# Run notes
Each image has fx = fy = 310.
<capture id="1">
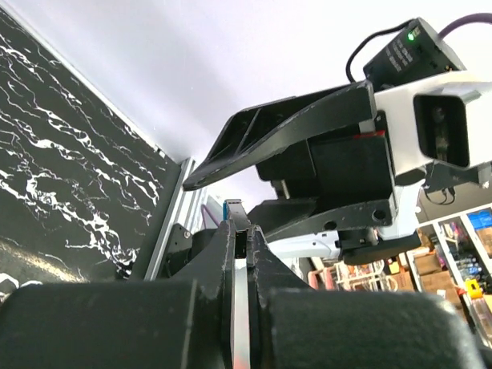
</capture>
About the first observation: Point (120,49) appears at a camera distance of 63 cm.
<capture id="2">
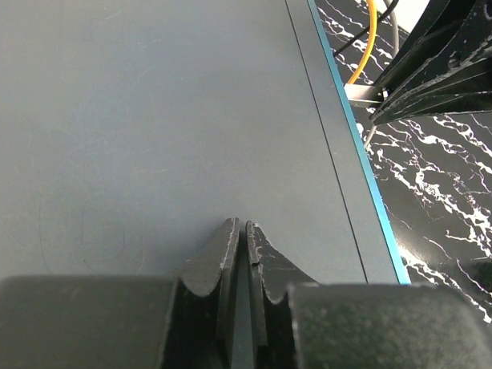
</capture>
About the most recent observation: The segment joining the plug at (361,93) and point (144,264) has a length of 19 cm.
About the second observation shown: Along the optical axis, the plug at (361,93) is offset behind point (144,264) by 8 cm.
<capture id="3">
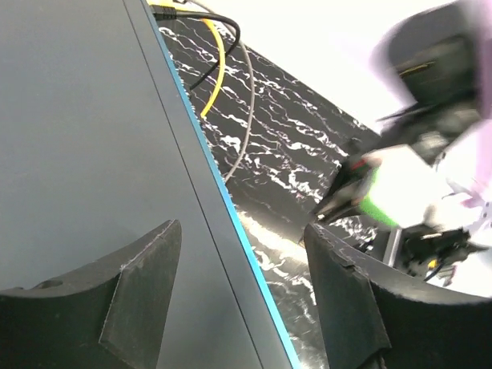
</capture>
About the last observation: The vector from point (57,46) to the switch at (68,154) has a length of 10 cm.
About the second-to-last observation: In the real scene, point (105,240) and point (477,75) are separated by 23 cm, point to point.
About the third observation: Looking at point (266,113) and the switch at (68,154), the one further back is point (266,113).
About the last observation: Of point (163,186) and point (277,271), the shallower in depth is point (163,186).
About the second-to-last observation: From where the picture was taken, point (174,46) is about 20 cm away.
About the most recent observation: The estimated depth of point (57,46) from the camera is 23 cm.
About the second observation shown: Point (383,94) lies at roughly 23 cm from the camera.
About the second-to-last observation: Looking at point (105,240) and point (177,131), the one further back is point (177,131).
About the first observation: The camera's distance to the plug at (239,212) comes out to 16 cm.
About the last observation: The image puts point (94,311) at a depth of 6 cm.
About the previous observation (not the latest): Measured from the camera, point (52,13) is 19 cm away.
